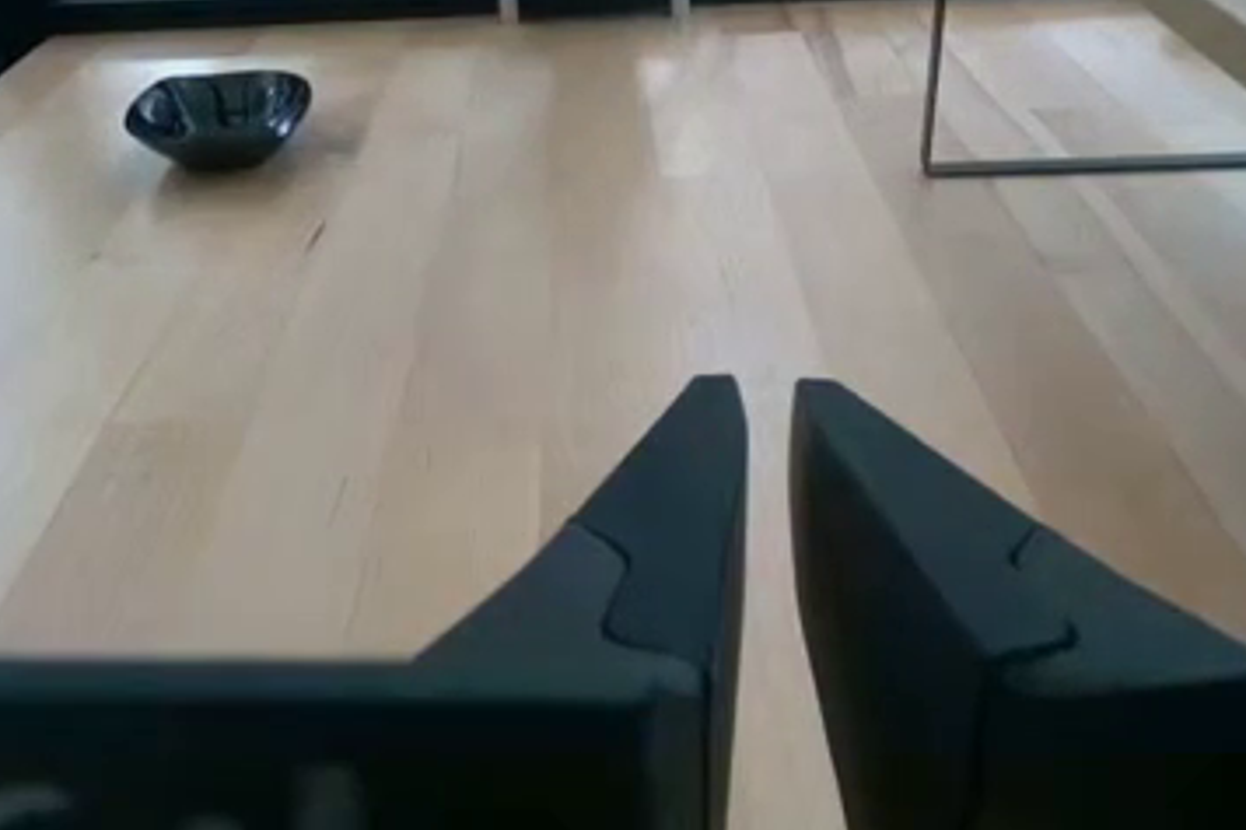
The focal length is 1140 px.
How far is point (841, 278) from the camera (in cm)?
45.0
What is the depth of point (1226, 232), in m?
0.473
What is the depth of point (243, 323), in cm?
43.4
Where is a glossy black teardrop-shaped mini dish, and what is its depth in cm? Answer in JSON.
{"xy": [215, 120], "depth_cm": 57.1}
